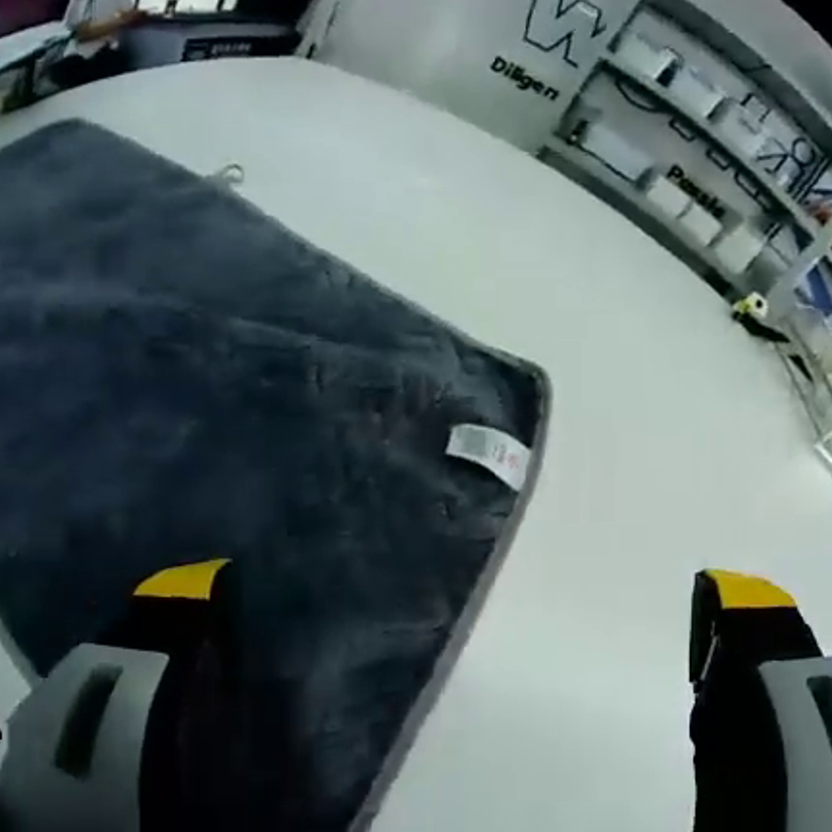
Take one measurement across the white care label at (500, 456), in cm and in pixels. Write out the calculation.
True span ≈ 4.9 cm
Edges: (453, 431), (527, 470)
Span in the image = sqrt((527 - 453)^2 + (470 - 431)^2) = 84 px
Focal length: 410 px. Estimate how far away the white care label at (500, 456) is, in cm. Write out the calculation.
Depth = focal length * true span / span in the image = 410 * 4.9 / 84 = 23.9 cm
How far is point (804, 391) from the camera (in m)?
0.722
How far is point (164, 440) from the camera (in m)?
0.150
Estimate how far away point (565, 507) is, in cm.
23.8
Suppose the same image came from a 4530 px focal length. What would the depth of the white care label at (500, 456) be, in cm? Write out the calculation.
Depth = focal length * true span / span in the image = 4530 * 4.9 / 84 = 264.2 cm
